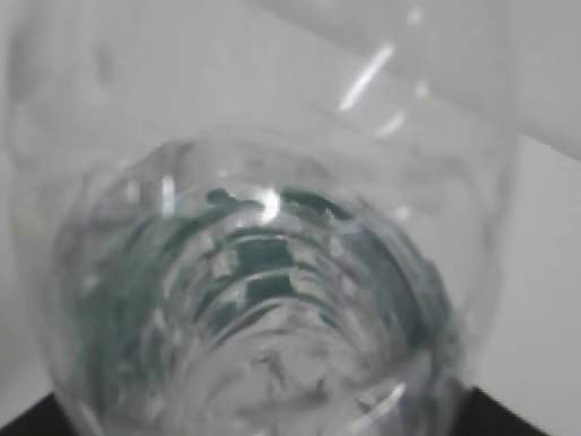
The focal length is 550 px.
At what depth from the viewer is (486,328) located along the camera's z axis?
0.303 m

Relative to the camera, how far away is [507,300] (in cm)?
32.5

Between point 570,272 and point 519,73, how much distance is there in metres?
0.181

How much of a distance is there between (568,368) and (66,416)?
0.945ft

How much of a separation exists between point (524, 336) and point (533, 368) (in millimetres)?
21

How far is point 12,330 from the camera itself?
230mm

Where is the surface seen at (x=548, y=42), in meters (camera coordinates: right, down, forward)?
(0.197, -0.134, 0.434)

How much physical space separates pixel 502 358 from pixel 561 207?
0.538 feet

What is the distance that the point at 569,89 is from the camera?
1.475 feet

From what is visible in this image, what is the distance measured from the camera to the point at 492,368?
11.26 inches

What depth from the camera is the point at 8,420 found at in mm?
205

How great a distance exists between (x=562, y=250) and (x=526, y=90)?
0.515 ft

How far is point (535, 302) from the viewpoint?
0.330 metres

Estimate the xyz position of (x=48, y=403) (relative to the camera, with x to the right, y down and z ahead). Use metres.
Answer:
(-0.035, 0.027, 0.080)

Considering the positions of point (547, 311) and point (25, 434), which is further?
point (547, 311)

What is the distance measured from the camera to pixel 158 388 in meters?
0.108

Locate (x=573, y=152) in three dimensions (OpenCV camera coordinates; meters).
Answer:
(0.238, -0.055, 0.480)

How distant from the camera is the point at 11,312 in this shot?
236 mm

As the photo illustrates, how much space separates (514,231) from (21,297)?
298 mm
